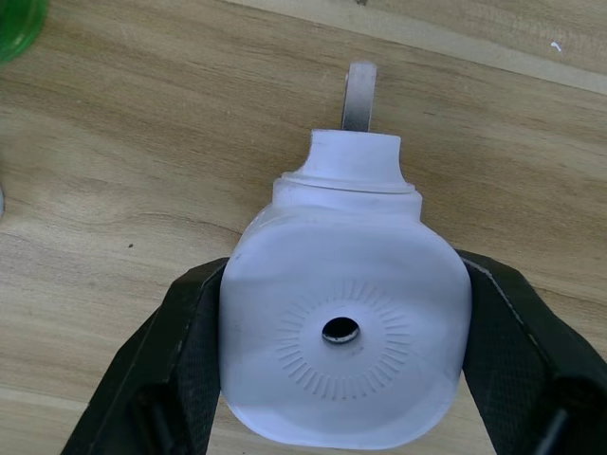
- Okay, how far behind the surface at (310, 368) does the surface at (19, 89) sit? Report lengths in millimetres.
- 23 mm.
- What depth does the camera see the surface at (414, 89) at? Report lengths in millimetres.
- 108 mm.
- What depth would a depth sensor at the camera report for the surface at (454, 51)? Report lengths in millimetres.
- 106 mm.
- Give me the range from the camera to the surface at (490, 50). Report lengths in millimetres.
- 106 mm.
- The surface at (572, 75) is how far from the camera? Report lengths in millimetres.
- 108 mm.
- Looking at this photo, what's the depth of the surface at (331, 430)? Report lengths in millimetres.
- 83 mm.
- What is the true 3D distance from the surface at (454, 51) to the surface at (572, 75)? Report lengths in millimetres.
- 37 mm.
